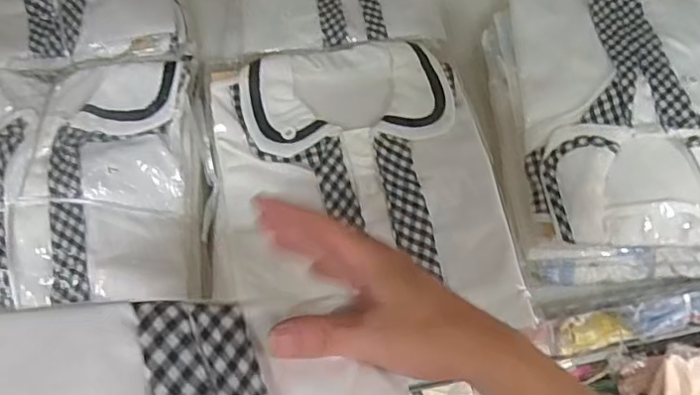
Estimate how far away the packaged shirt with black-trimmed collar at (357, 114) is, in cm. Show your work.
Endpoints: (214, 294), (529, 296)
Actual size ≈ 26.2 cm
Size in the image = √((529 - 214)² + (296 - 294)²) = 315 px
Focal length ≈ 590 px
Distance = focal length · actual size / size in the image = 590 · 26.2 / 315 = 49.1 cm
